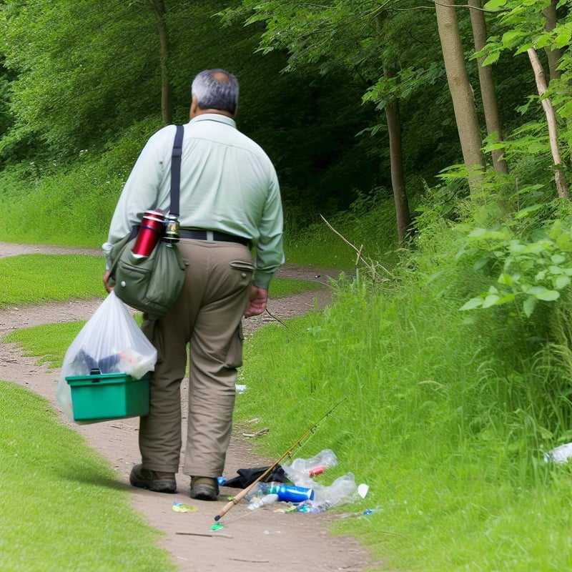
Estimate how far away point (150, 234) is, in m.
9.961
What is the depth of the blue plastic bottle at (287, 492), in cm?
1084.4
